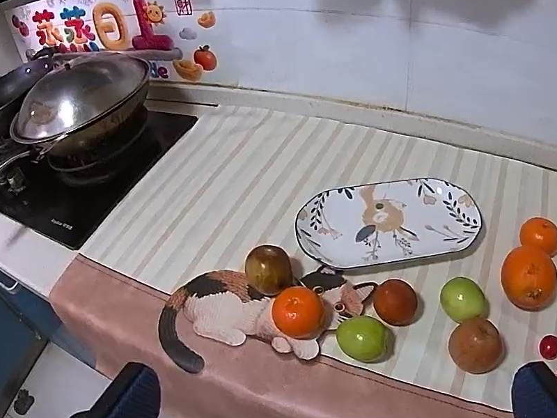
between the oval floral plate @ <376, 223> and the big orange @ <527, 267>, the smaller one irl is the big orange.
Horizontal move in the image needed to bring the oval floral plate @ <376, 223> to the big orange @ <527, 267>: right.
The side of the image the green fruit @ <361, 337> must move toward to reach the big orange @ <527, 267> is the right.
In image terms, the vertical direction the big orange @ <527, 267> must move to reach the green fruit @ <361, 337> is down.
